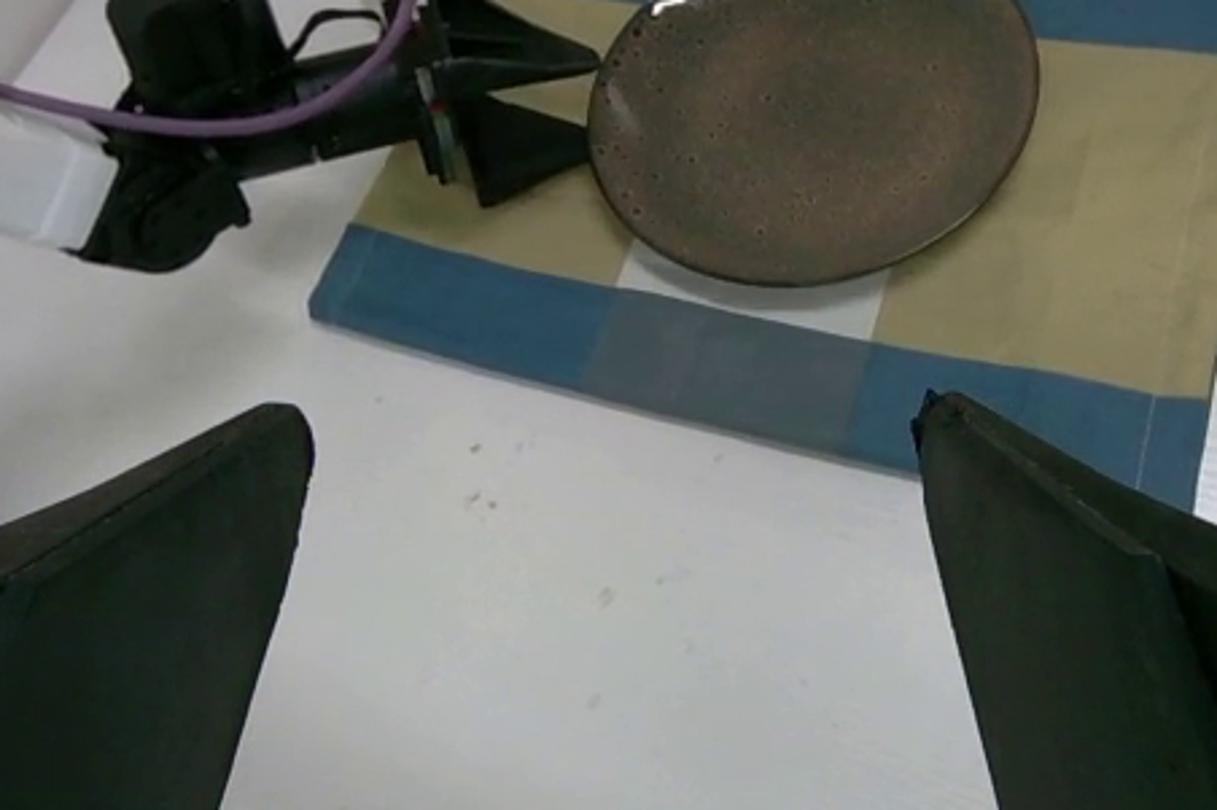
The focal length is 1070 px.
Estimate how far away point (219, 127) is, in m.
0.508
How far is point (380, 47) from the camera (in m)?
0.522
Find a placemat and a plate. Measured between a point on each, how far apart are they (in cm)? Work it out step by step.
Placemat: pixel (1070, 308), depth ≈ 48.8 cm
Plate: pixel (819, 98), depth ≈ 58.2 cm
Gap across the image ≈ 15.1 cm
Depth gap = 58.2 − 48.8 = 9.4 cm
Distance = √(gap across the image² + depth gap²) = √(15.1² + 9.4²) = 17.8 cm
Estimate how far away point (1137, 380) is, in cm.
46.3
